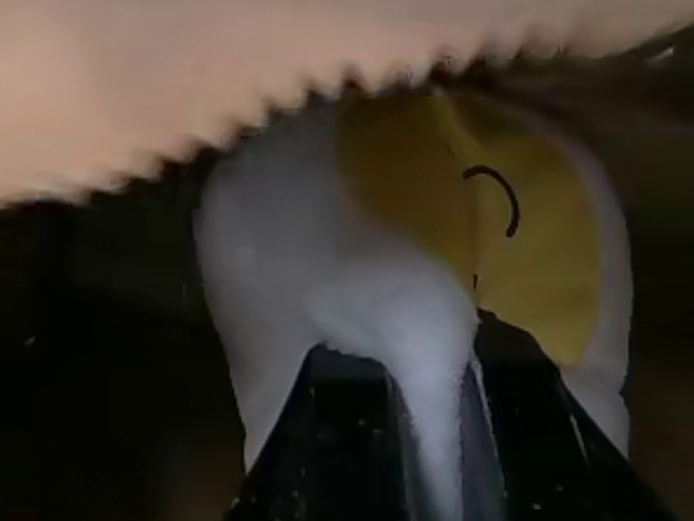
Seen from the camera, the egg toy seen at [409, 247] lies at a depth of 86 mm.
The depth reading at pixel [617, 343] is 108 mm.
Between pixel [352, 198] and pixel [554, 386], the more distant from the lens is pixel [352, 198].
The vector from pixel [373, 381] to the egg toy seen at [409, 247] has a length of 17 mm.
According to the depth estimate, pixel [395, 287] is 81 mm from the camera.
